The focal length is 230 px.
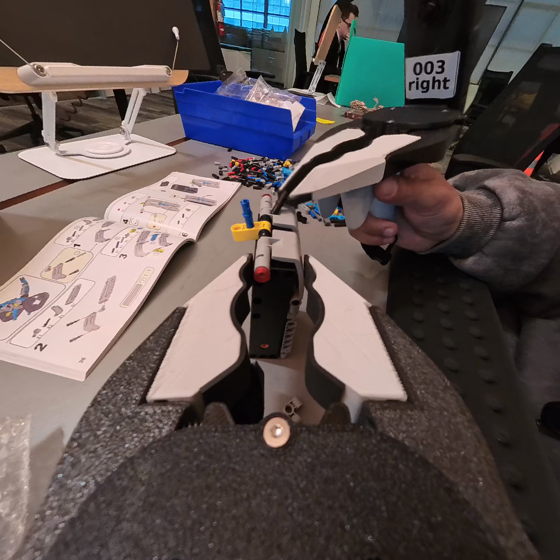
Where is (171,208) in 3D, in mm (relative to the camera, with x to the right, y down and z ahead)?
(-150, -98, 324)

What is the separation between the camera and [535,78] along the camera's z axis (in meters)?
0.967

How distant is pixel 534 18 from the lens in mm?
4154

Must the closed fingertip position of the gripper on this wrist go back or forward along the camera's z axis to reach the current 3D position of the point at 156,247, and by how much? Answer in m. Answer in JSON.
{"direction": "forward", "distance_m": 0.102}

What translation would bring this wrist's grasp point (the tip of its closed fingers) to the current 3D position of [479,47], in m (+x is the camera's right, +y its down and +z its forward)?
(0.143, -0.153, 0.016)

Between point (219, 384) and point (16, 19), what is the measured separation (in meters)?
0.478

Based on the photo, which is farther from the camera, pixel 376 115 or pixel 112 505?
pixel 376 115

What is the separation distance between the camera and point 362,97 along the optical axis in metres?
1.190

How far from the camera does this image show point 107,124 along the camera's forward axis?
2570mm

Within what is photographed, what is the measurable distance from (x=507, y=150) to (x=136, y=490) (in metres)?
1.475

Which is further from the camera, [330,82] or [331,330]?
[330,82]

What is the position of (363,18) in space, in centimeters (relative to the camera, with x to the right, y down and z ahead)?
(170.0, -529.4, 476.2)

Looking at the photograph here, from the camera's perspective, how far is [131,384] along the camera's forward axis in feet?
0.213

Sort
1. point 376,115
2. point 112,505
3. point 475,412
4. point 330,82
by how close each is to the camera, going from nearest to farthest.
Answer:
point 112,505 < point 475,412 < point 376,115 < point 330,82

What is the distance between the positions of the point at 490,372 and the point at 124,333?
29.9 centimetres

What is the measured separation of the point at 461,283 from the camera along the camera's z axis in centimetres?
25.9

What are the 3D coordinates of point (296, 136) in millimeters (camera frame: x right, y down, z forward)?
(35, -314, 514)

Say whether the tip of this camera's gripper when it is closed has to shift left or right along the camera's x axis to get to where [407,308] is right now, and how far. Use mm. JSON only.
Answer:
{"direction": "right", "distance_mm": 126}

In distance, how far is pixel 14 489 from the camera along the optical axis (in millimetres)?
112

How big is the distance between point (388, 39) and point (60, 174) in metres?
6.898

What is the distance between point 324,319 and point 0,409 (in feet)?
0.728

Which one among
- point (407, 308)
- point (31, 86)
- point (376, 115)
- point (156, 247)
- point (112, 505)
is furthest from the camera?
point (31, 86)

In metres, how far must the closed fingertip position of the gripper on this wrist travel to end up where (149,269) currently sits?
0.158

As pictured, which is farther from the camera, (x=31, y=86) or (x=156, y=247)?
(x=31, y=86)

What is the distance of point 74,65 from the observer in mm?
306

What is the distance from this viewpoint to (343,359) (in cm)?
7.2

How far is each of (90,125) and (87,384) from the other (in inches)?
134.35
